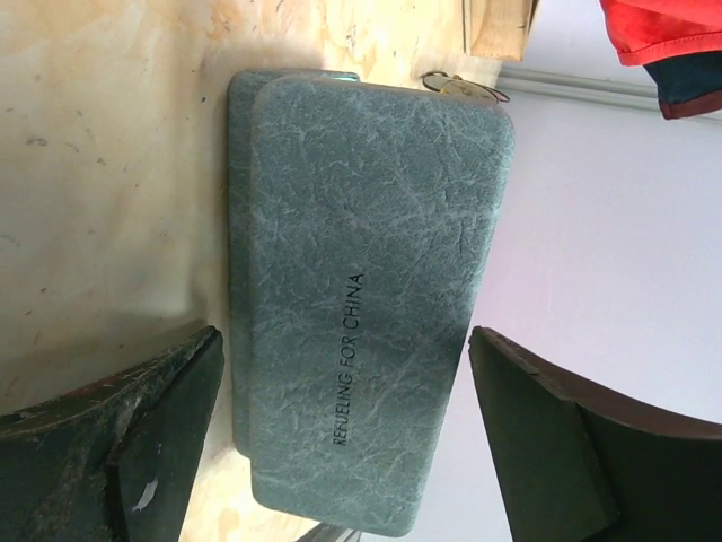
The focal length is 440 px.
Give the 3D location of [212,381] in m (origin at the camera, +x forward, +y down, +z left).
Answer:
(0.134, 0.032, 0.045)

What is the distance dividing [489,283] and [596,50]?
0.393m

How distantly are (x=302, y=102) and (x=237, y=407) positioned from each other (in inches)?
4.89

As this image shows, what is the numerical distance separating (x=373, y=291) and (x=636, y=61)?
0.290 metres

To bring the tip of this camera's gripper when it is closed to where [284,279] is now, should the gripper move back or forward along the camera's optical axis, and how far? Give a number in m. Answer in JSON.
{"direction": "back", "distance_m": 0.022}

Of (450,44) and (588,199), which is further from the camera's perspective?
(588,199)

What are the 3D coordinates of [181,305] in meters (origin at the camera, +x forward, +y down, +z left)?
(0.137, 0.010, 0.056)

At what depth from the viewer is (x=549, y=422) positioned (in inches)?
3.55

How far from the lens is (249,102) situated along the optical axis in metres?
0.127

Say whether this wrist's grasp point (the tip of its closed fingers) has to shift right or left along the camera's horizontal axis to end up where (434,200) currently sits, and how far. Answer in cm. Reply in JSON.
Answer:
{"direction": "right", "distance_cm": 2.2}

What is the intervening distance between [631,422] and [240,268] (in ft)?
0.382

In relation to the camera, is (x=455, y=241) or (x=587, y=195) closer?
(x=455, y=241)

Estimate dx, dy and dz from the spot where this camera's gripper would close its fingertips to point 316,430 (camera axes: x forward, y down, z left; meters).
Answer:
(0.002, 0.033, 0.012)

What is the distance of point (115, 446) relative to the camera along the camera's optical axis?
0.261ft

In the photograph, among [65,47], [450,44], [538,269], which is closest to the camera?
[65,47]

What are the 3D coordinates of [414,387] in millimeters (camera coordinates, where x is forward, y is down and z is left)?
(136, 35, -16)

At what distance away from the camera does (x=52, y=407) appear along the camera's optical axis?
0.081 meters

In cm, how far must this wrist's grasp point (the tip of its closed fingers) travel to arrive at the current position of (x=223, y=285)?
4.8

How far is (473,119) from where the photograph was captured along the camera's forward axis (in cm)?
10.2

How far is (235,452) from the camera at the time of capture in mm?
199

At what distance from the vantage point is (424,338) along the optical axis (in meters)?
0.127

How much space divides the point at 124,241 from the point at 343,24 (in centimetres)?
13.2

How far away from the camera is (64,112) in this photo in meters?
0.088

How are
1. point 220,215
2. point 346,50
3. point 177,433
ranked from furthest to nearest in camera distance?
1. point 346,50
2. point 220,215
3. point 177,433

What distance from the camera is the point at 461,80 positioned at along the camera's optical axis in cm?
32.4

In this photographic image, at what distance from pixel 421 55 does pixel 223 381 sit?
0.799ft

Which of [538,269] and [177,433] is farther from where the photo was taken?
[538,269]
